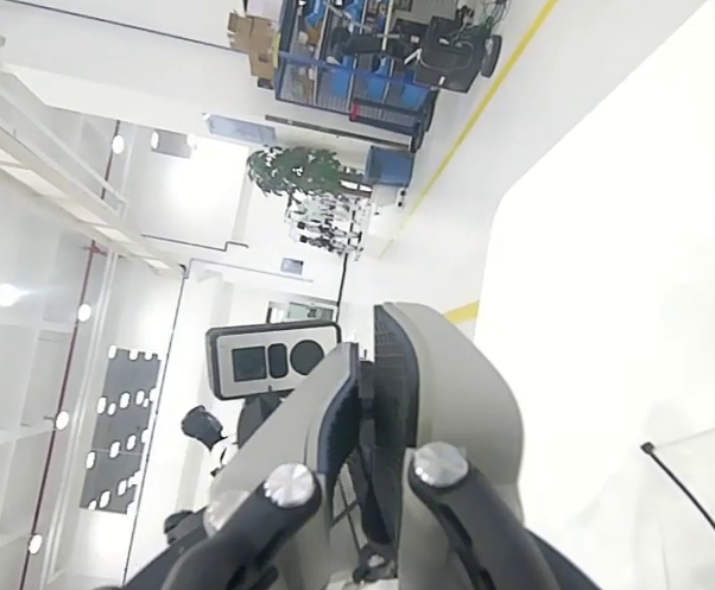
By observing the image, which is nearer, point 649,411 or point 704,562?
point 704,562

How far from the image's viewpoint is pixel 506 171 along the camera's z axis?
2936 millimetres

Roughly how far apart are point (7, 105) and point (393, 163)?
17.785ft

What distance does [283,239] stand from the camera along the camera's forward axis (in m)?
9.47

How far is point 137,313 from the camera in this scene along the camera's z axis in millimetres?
9654

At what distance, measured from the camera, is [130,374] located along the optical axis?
9.29 meters

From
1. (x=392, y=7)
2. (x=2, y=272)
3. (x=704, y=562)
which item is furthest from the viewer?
(x=2, y=272)

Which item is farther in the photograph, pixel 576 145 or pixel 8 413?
pixel 8 413

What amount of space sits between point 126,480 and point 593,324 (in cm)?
1021.0

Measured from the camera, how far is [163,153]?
9665 mm

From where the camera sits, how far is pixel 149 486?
9.01 meters

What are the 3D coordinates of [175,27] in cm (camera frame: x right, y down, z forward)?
(-194.7, -281.5, 592.7)

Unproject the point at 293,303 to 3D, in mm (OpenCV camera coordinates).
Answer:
(-1142, 212, 9642)

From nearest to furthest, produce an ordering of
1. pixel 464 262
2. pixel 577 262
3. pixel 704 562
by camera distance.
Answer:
1. pixel 704 562
2. pixel 577 262
3. pixel 464 262

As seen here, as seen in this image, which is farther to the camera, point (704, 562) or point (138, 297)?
point (138, 297)

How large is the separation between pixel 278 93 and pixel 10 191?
17.846ft

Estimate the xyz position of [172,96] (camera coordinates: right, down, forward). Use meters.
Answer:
(-1.978, -2.088, 5.877)

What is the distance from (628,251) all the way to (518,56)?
3.08m

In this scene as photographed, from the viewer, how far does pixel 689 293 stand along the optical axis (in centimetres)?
32.0

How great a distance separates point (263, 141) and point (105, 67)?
5.857 ft

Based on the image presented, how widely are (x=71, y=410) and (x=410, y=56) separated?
8438 millimetres

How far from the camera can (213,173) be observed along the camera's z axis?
31.693ft

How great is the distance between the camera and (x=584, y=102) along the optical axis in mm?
2118
